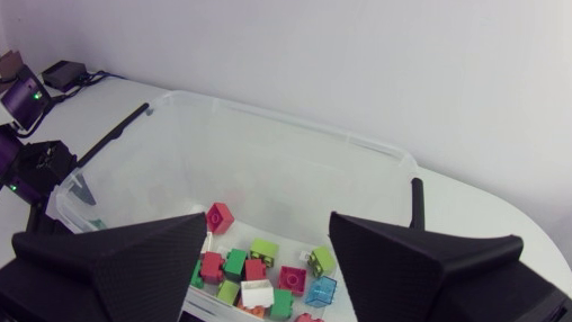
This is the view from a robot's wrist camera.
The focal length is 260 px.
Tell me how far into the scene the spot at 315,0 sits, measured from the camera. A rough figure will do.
roughly 36 cm

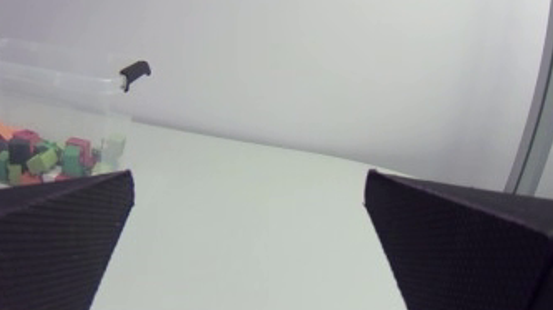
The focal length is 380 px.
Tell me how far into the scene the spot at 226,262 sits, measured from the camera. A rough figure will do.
roughly 42 cm

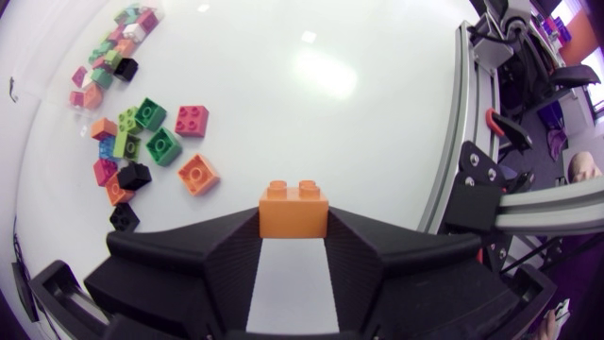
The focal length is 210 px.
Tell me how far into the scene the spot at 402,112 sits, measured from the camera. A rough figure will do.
roughly 24 cm

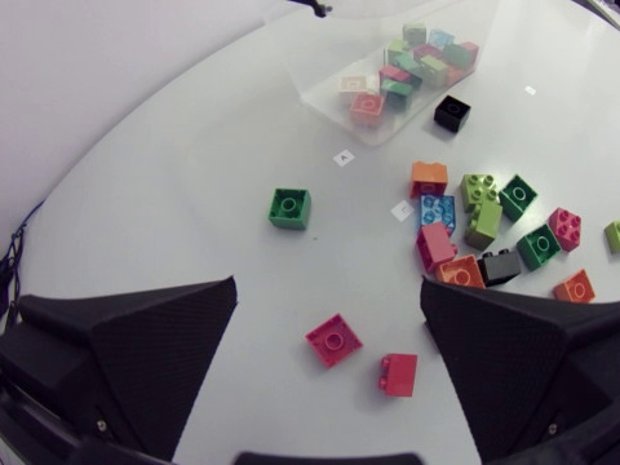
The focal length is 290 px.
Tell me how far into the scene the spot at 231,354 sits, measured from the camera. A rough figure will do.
roughly 24 cm

